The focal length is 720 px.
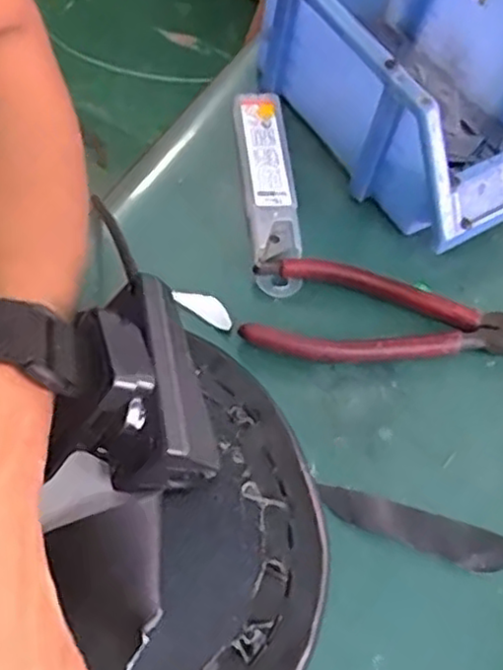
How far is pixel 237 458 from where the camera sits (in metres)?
0.259

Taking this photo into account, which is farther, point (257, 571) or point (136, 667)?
point (257, 571)

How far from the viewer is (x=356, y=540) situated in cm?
29.8

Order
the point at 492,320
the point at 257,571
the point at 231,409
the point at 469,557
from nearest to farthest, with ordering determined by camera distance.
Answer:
1. the point at 257,571
2. the point at 231,409
3. the point at 469,557
4. the point at 492,320

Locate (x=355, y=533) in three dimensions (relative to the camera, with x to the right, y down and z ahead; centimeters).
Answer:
(4.3, 8.3, 29.9)

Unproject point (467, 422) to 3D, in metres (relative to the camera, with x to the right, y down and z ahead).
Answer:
(0.099, 0.041, 0.338)

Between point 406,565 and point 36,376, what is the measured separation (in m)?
0.176

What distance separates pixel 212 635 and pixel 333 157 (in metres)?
0.279

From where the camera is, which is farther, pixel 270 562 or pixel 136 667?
pixel 270 562

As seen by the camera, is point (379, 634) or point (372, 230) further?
point (372, 230)

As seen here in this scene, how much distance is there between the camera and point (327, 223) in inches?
15.48

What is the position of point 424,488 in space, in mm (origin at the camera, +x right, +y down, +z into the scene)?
(75, 67, 316)

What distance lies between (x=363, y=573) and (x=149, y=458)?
4.68 inches

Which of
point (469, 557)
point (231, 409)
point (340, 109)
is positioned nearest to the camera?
point (231, 409)

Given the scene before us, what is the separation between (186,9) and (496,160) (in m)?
1.585

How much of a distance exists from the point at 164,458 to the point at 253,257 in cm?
16.8

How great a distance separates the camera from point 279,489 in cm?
25.4

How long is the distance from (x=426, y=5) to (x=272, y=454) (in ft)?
1.059

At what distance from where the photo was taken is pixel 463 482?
32.1 cm

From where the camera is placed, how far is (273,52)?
0.418 m

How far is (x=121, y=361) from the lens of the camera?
0.219m

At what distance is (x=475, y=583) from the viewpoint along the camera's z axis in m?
0.295

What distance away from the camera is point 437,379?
1.144ft
